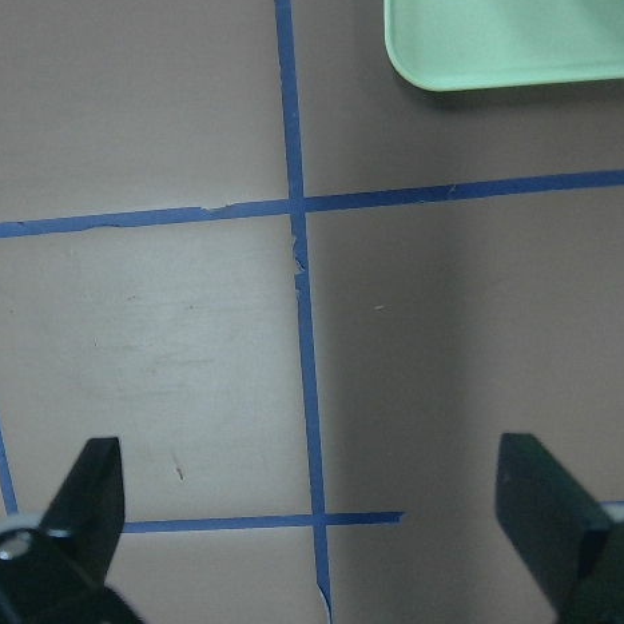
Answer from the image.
With the gripper as reference, the rectangular mint-green tray at pixel (456, 35) sits to the right.
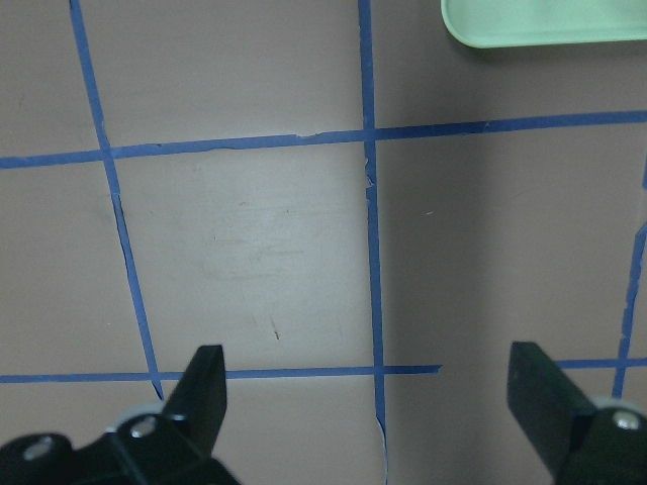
With the gripper as reference, the rectangular mint-green tray at pixel (481, 24) sits to the right.
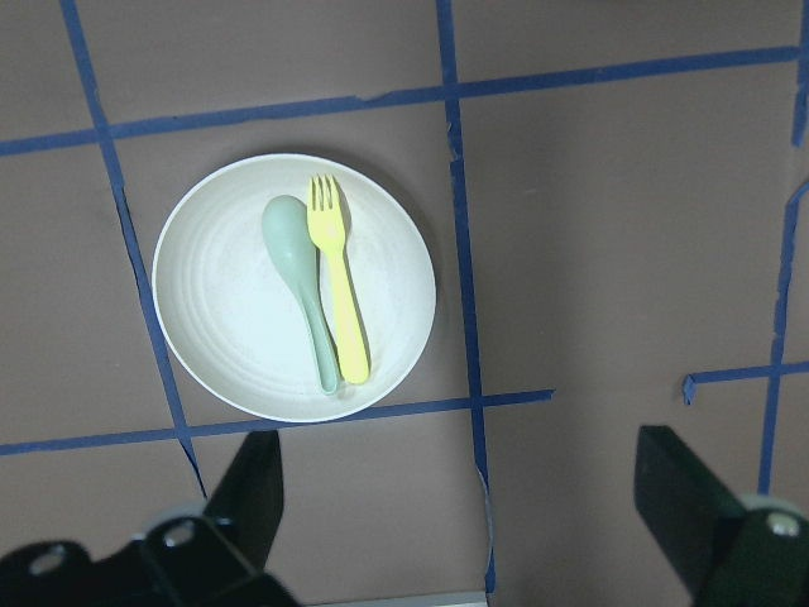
With the gripper as reference, the grey-green spoon at pixel (293, 253) sits to the left.
